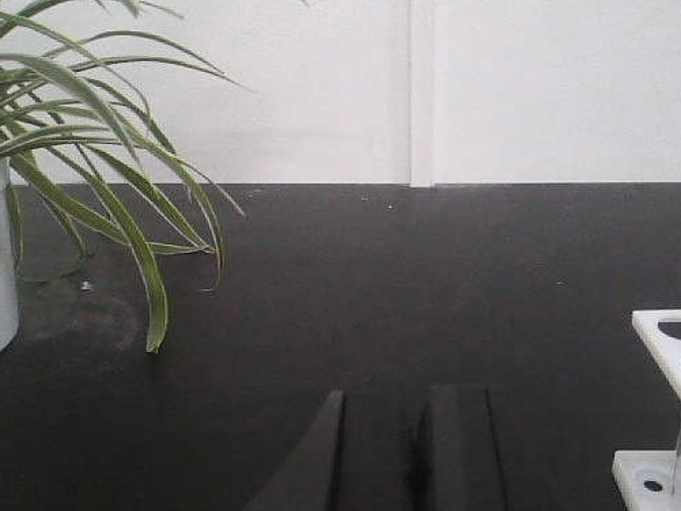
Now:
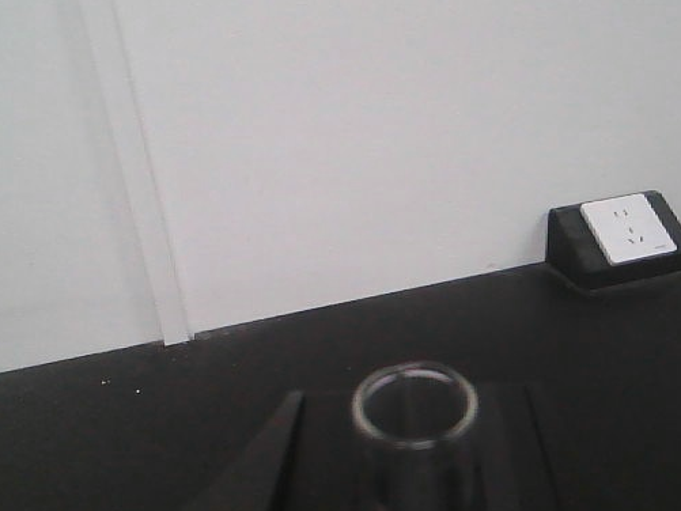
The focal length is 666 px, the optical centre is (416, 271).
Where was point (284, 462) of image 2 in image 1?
on the gripper
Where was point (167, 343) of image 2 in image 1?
[413, 185]
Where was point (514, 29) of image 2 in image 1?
out of view
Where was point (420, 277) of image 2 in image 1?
[643, 174]
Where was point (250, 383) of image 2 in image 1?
[481, 217]
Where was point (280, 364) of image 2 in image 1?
[507, 211]
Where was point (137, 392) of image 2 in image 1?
[389, 208]
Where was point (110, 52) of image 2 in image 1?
out of view
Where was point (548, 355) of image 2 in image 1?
out of view
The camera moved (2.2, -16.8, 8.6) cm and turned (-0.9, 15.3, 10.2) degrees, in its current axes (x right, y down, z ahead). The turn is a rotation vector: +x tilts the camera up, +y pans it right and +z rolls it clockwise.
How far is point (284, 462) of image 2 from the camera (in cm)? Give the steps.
Match in image 1: it moves with the camera, so can't triangulate
Estimated depth ≈ 9.1 cm
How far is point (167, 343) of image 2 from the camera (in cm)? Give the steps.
Match in image 1: (413, 185)
Lens distortion: small
With the camera's turn undone = (413, 185) rotated by (0.9, -15.3, -10.2) degrees = (214, 189)
Shift in y = 189 − 343 = -154 px
Pixels from centre = 189 − 271 = -82 px
Depth = (focal length × move down − pixels from centre × move ahead) ÷ shift = (666 × (-16.8) − (-82) × 8.6) ÷ (-154) = (-11188.8 − (-705.2)) ÷ (-154) = -10483.6 ÷ (-154) = 68.1 cm
